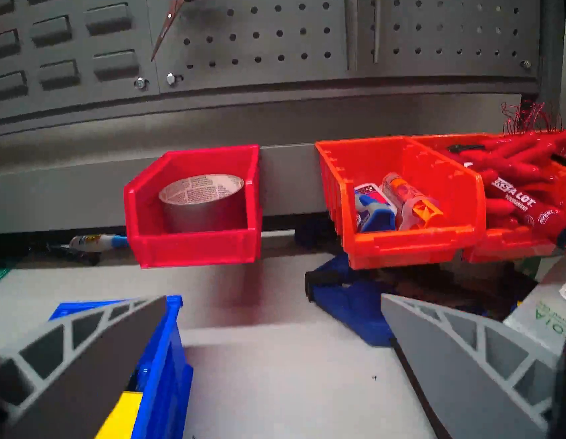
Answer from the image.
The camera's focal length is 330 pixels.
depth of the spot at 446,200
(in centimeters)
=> The camera is 25.4 centimeters from the spot at 446,200.
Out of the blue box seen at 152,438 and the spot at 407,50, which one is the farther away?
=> The spot at 407,50 is further.
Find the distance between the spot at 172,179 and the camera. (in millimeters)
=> 331 millimeters or so.
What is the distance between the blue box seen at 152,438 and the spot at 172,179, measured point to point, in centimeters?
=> Straight line: 23.6 centimeters.
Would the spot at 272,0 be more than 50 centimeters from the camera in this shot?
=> nope
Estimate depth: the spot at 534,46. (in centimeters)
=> Approximately 34.0 centimeters.
